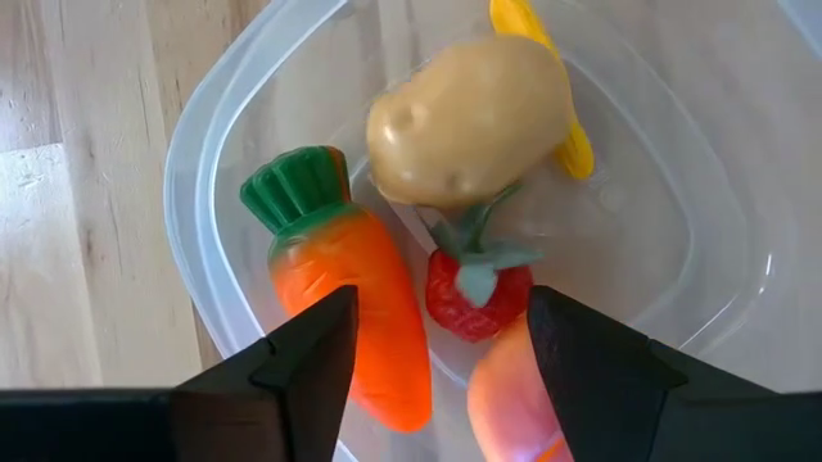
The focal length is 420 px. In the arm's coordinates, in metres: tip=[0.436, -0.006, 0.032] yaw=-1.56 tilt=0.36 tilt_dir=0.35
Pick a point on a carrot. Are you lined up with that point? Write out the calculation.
Carrot: at (332, 252)
Spot straight below the gripper: (454, 299)
Gap right in the image ≈ -0.034 m
Gap up in the image ≈ 0.014 m
Image right, in the arm's axes = (cos(yaw), sin(yaw)) = (cos(-1.56), sin(-1.56)) = (0.011, -1.000)
Image up, in the arm's axes = (-sin(yaw), cos(yaw)) = (1.000, 0.011)
Move = gap right × image right + gap up × image up = -0.034 × (0.011, -1.000) + 0.014 × (1.000, 0.011) = (0.014, 0.034) m
Target = tip + move = (0.436, -0.006) + (0.014, 0.034) = (0.450, 0.028) m
Length of the move = √(0.014² + 0.034²) = 0.037 m
Lined up (within 0.02 m)? 0.037 ≥ 0.02, so no
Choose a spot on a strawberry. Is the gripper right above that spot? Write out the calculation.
Strawberry: at (480, 280)
Spot straight below the gripper: (454, 299)
Gap right in the image ≈ 0.007 m
Gap up in the image ≈ 0.006 m
Image right, in the arm's axes = (cos(yaw), sin(yaw)) = (cos(-1.56), sin(-1.56)) = (0.011, -1.000)
Image up, in the arm's axes = (-sin(yaw), cos(yaw)) = (1.000, 0.011)
Move = gap right × image right + gap up × image up = 0.007 × (0.011, -1.000) + 0.006 × (1.000, 0.011) = (0.006, -0.007) m
Target = tip + move = (0.436, -0.006) + (0.006, -0.007) = (0.442, -0.013) m
Length of the move = √(0.006² + (-0.007)²) = 0.009 m
Lined up (within 0.02 m)? 0.009 < 0.02, so yes
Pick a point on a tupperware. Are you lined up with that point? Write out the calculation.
Tupperware: at (677, 239)
Spot straight below the gripper: (454, 299)
Gap right in the image ≈ 0.074 m
Gap up in the image ≈ 0.016 m
Image right, in the arm's axes = (cos(yaw), sin(yaw)) = (cos(-1.56), sin(-1.56)) = (0.011, -1.000)
Image up, in the arm's axes = (-sin(yaw), cos(yaw)) = (1.000, 0.011)
Move = gap right × image right + gap up × image up = 0.074 × (0.011, -1.000) + 0.016 × (1.000, 0.011) = (0.017, -0.074) m
Target = tip + move = (0.436, -0.006) + (0.017, -0.074) = (0.453, -0.080) m
Length of the move = √(0.017² + (-0.074)²) = 0.076 m
Lined up (within 0.02 m)? 0.076 ≥ 0.02, so no
